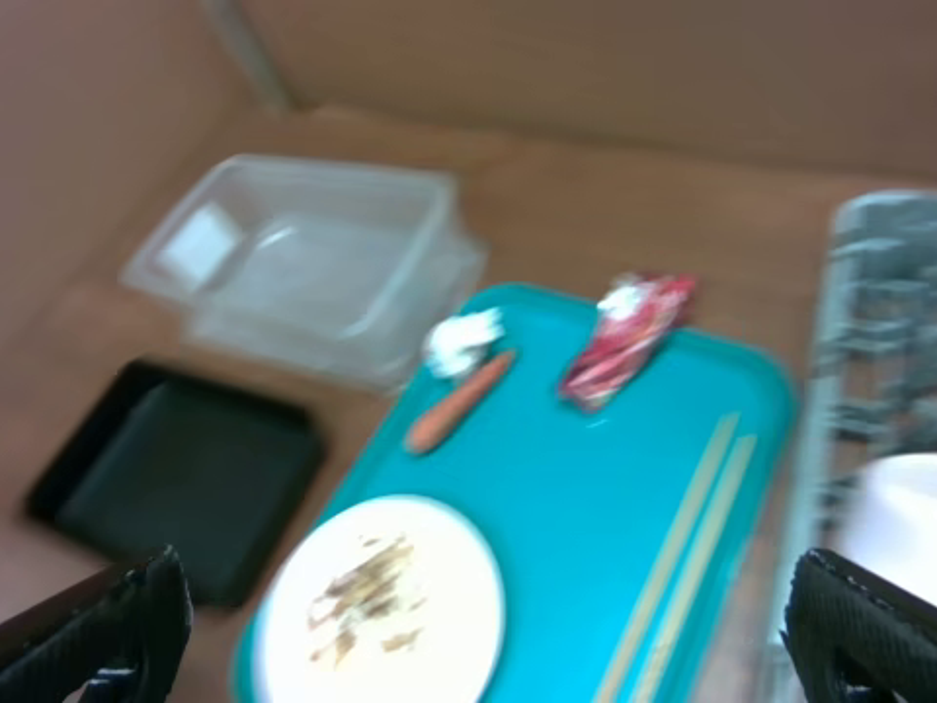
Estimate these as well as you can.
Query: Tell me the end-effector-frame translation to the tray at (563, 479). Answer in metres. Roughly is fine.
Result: It's 0.06 m right, 0.23 m down and 0.34 m forward in the gripper's frame.
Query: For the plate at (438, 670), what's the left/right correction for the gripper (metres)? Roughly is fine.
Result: Roughly 0.03 m left.
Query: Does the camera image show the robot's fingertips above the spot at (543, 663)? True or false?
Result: True.
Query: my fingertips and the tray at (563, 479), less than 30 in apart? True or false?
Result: true
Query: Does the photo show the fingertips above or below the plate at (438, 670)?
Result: In the photo, the fingertips are above the plate at (438, 670).
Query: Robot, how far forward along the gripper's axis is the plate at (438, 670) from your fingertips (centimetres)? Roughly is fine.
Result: 23 cm.
